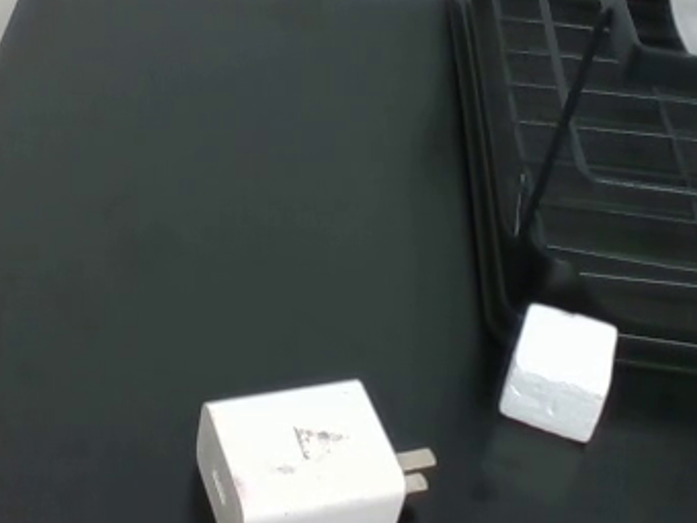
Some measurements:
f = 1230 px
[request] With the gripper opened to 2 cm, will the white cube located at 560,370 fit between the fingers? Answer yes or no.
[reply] no
